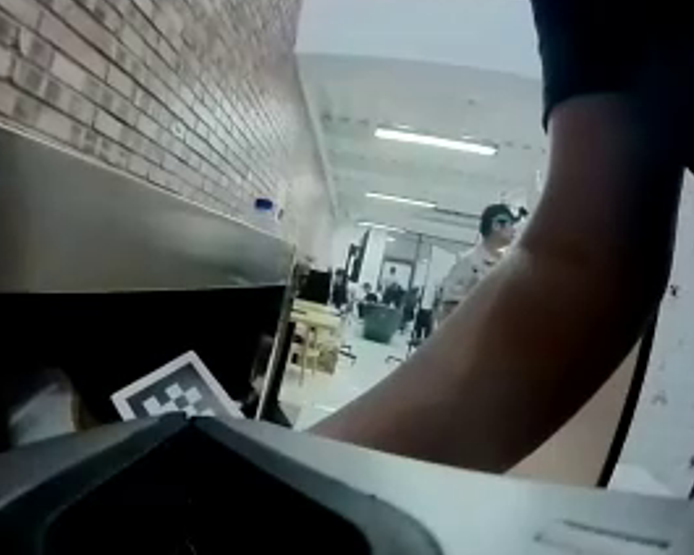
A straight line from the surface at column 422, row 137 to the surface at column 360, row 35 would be 5 feet long.
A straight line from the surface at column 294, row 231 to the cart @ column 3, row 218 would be 12 feet long.
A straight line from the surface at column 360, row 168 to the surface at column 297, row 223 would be 5 feet long.
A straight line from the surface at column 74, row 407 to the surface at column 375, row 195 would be 17 feet long.
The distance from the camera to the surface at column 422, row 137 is 13 feet.
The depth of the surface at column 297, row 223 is 13 feet.
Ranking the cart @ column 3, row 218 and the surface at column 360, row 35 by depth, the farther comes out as the surface at column 360, row 35.
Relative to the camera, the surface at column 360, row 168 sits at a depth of 17 feet.
